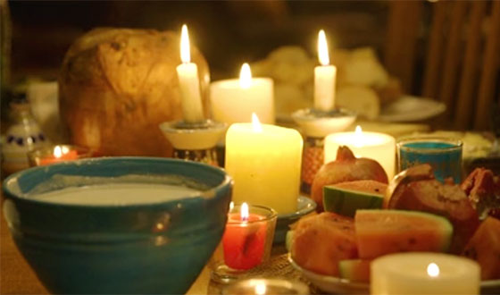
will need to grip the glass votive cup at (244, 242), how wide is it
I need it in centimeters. 4.9
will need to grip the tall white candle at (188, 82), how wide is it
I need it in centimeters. 2.3
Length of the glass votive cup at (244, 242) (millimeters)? 83
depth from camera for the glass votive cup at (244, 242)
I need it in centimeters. 122.0
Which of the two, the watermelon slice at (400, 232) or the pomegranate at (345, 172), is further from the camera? pomegranate
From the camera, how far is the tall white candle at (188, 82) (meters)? 1.431
